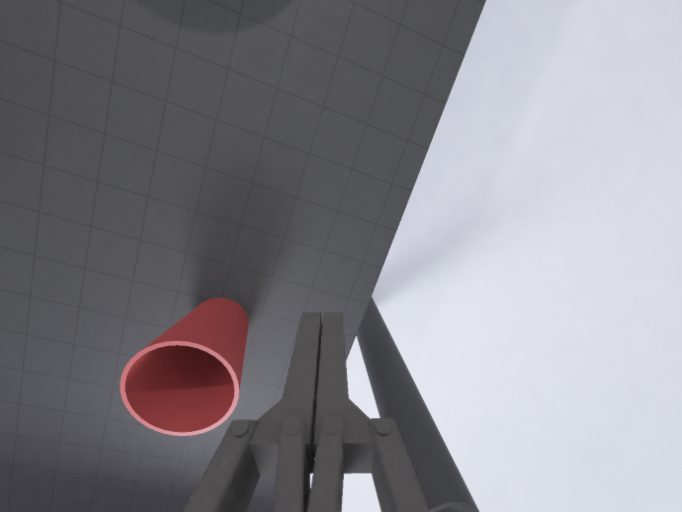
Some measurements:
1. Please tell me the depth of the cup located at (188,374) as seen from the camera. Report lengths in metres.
0.253 meters
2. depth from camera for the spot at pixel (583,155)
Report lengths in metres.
0.980 meters
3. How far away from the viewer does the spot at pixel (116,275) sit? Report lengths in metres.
0.269 meters
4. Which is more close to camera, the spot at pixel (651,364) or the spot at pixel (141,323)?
the spot at pixel (141,323)
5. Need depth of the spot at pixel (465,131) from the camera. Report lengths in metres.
0.922 meters
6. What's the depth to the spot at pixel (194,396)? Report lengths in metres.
0.237 meters
